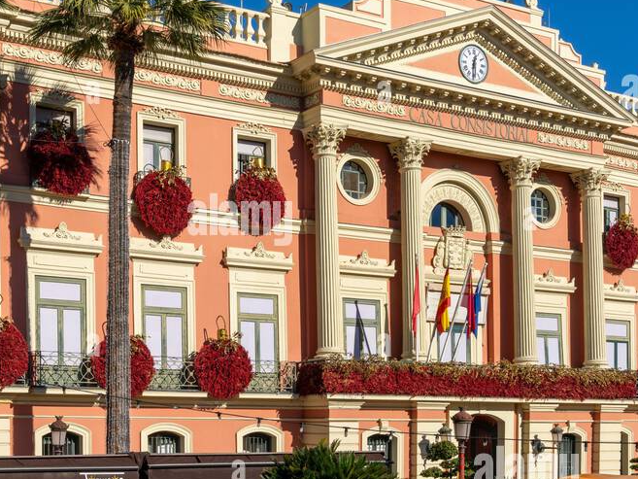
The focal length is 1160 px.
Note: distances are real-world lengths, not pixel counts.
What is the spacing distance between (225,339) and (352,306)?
520 cm

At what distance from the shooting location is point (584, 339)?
42555mm

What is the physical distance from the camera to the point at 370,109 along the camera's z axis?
37.3m

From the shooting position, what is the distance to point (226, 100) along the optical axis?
116ft

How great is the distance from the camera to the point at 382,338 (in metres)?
37.5

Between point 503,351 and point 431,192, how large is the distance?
6.08 meters

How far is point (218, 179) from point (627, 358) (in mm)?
18363

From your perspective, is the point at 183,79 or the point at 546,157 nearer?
the point at 183,79

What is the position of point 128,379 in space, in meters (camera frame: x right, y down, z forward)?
(-4.70, 3.46, 28.39)

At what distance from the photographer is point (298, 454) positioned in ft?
69.8

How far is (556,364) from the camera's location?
41.5 meters

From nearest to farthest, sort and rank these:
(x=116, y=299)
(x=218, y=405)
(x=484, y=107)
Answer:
(x=116, y=299) → (x=218, y=405) → (x=484, y=107)

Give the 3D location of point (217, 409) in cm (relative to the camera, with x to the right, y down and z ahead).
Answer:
(-298, 497, 3371)

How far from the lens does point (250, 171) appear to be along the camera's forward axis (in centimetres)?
3515

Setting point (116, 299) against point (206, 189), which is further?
point (206, 189)

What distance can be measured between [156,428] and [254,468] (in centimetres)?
840

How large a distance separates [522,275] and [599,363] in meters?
4.68

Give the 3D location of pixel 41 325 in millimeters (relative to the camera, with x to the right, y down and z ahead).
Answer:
(-7563, 2352, 31168)

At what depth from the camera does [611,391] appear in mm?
42073

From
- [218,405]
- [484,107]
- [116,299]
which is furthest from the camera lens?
[484,107]

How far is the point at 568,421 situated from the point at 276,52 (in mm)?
16603

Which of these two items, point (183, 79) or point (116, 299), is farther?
point (183, 79)

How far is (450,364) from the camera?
124 feet
